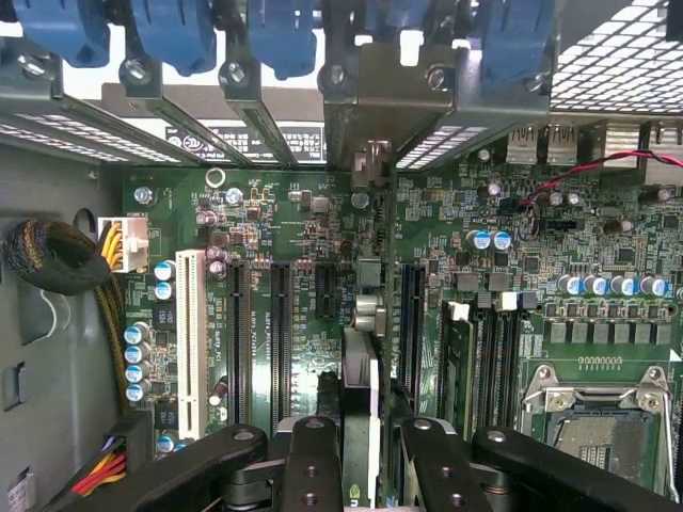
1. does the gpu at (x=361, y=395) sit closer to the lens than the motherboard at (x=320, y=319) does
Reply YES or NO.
YES
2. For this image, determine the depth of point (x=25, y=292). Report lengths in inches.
5.6 in
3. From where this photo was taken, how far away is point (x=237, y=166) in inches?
7.6 in
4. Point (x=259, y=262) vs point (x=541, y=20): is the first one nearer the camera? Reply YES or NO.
NO
